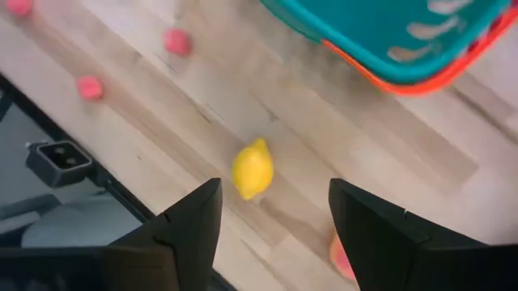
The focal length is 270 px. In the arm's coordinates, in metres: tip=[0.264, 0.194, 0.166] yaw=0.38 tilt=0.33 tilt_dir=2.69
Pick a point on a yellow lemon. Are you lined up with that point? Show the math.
Yellow lemon: at (252, 168)
Going straight down, the gripper lands at: (305, 142)
Error right in the image ≈ -0.048 m
Error up in the image ≈ -0.023 m
Image right, in the arm's axes = (cos(yaw), sin(yaw)) = (cos(0.38), sin(0.38)) = (0.929, 0.371)
Image up, in the arm's axes = (-sin(yaw), cos(yaw)) = (-0.371, 0.929)
Move = error right × image right + error up × image up = -0.048 × (0.929, 0.371) + (-0.023) × (-0.371, 0.929) = (-0.036, -0.039) m
Goal = tip + move = (0.264, 0.194) + (-0.036, -0.039) = (0.228, 0.155) m
Length of the move = √((-0.036)² + (-0.039)²) = 0.053 m
Lined up (within 0.02 m)? 0.053 ≥ 0.02, so no
